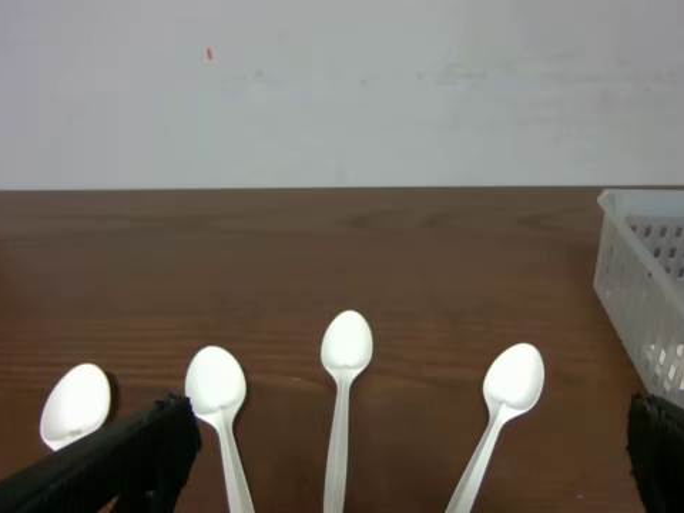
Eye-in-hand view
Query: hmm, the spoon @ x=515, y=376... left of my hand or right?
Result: For the spoon @ x=515, y=376, it's right.
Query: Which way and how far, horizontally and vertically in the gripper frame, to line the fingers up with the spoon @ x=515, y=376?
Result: It's 2.9 in right and 5.5 in down in the gripper's frame.
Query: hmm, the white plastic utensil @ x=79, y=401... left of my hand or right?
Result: For the white plastic utensil @ x=79, y=401, it's left.
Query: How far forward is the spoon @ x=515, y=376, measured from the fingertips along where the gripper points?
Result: About 7.0 in along the axis.
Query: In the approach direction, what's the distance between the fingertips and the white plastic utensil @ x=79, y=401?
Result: About 6.0 in along the axis.
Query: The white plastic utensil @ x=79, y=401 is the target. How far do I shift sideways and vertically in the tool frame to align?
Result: It's 8.3 in left and 5.5 in down.
